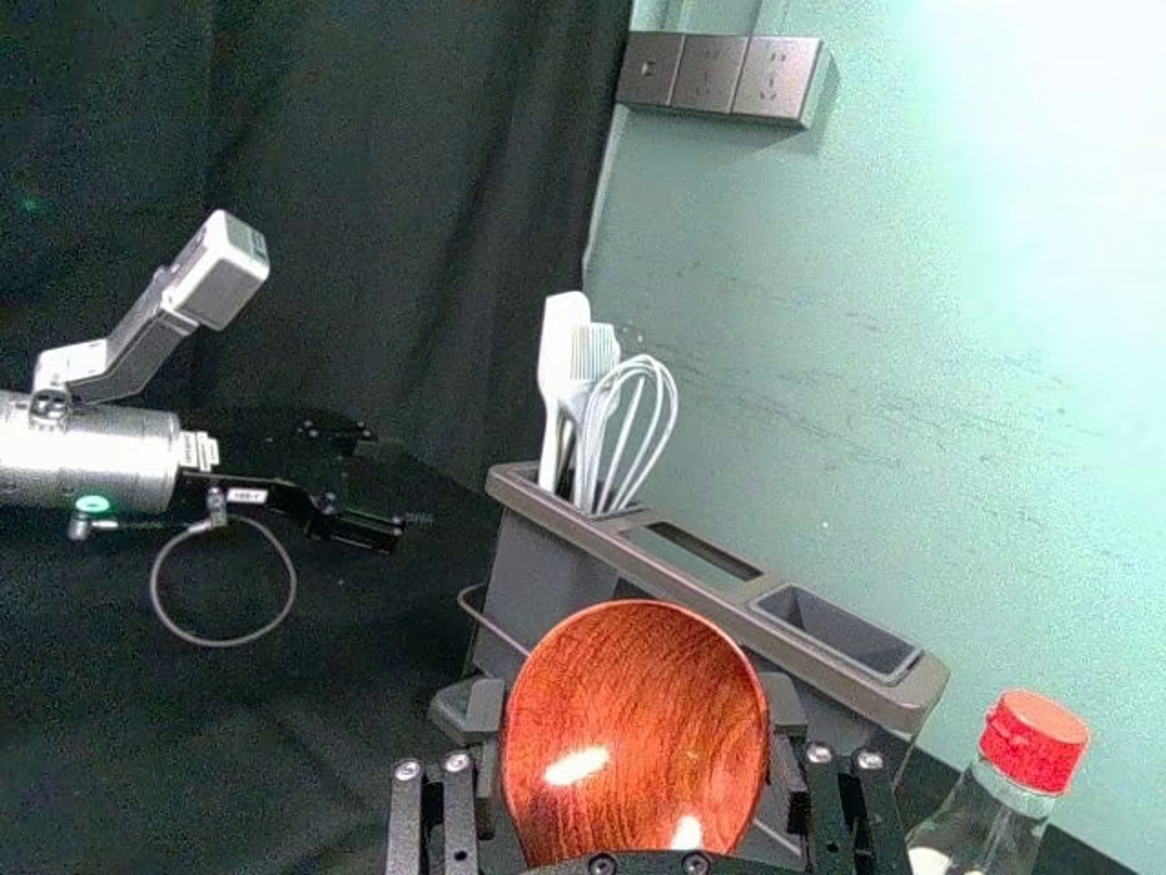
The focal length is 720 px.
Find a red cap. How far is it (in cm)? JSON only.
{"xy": [1033, 739], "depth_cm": 24.6}
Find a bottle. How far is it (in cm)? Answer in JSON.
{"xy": [986, 830], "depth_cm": 26.0}
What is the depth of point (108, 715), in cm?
36.7
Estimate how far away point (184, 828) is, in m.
0.320
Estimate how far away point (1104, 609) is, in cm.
68.5
